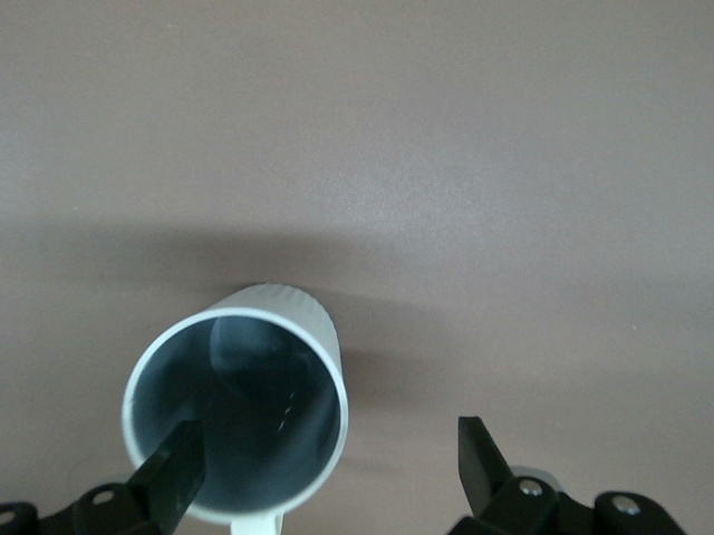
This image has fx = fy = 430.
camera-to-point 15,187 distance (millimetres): 232
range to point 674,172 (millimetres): 248
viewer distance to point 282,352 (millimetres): 247
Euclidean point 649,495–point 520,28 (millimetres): 293
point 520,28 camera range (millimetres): 236
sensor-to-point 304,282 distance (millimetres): 245
